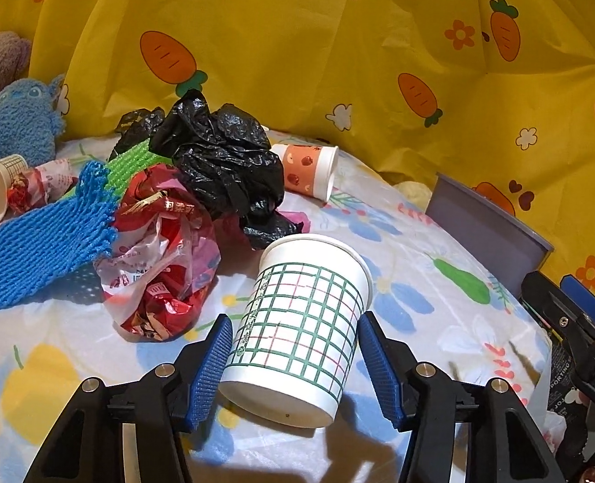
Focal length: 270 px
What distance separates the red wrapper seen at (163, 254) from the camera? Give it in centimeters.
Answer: 12.6 cm
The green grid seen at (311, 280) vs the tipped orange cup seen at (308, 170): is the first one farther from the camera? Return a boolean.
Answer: False
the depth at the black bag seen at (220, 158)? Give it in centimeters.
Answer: 14.6 cm
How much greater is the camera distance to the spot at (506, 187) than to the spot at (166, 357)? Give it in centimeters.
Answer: 36.8 cm
